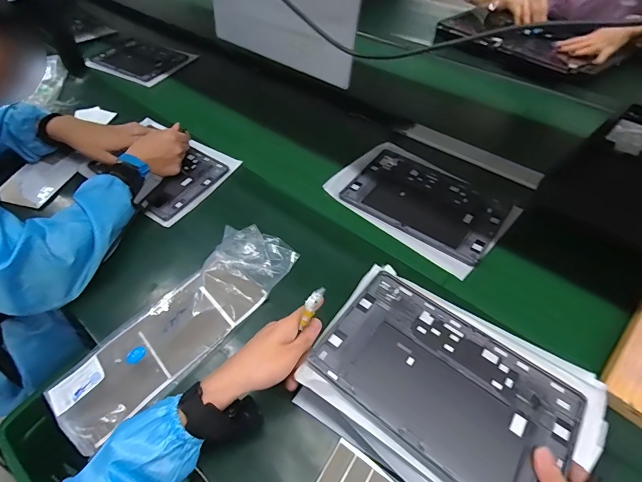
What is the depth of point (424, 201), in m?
0.67
